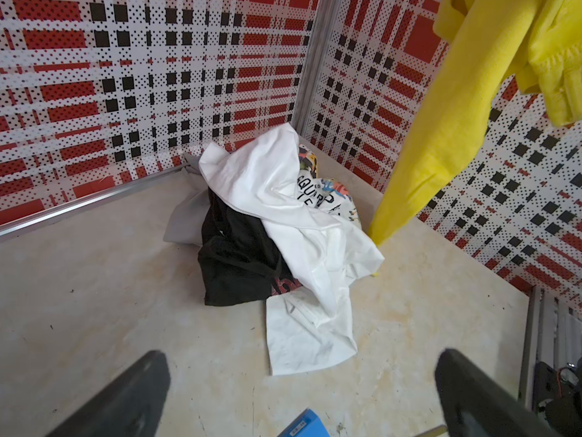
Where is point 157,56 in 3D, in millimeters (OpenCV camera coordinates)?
(-235, -268, 490)

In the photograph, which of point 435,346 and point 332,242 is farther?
point 435,346

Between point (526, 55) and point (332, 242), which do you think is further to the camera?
point (332, 242)

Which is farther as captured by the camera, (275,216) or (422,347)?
(422,347)

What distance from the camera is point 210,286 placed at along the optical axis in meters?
0.375

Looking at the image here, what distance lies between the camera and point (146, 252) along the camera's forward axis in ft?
1.530

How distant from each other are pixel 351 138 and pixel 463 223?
362mm

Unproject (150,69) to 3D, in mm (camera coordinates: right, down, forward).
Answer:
(-249, -248, 495)

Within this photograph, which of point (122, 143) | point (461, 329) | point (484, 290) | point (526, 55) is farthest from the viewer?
point (484, 290)

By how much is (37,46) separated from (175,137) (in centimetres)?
26.9

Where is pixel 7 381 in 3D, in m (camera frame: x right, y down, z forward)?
(-0.310, 0.166, 0.325)

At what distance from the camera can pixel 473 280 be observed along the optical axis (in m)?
0.601

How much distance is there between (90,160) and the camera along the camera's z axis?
20.51 inches

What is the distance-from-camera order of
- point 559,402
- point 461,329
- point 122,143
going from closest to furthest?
1. point 559,402
2. point 461,329
3. point 122,143

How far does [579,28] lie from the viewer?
0.739 ft

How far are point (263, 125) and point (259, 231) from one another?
509mm

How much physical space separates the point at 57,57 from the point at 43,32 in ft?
0.103

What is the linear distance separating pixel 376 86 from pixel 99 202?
65.9 centimetres

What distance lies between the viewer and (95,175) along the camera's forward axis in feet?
1.792

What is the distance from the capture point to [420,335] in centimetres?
47.8

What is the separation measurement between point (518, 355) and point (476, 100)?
0.454 metres

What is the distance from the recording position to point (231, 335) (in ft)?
1.339

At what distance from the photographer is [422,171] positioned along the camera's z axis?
1.241 feet
